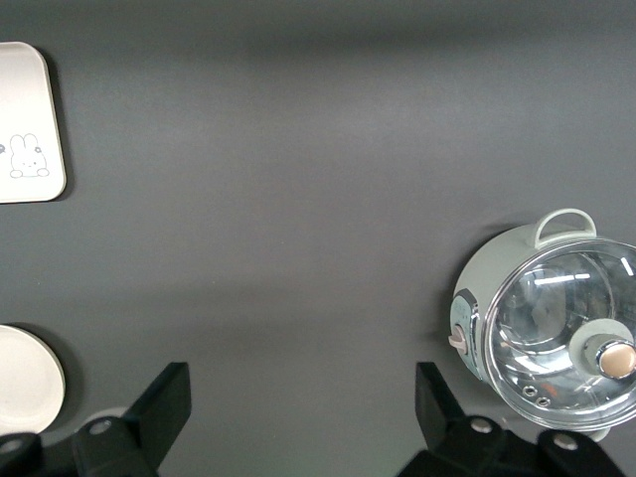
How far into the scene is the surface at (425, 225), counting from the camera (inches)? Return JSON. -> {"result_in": 22}
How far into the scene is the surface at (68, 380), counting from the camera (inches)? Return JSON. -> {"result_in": 25}
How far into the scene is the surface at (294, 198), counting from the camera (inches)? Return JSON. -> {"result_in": 22}
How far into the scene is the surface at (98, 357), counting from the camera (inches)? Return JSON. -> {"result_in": 24}
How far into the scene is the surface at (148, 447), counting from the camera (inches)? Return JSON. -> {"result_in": 5}
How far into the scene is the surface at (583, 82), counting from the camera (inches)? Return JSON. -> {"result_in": 21}
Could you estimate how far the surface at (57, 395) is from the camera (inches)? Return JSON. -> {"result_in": 24}
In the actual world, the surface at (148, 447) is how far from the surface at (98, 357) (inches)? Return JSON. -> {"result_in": 24}
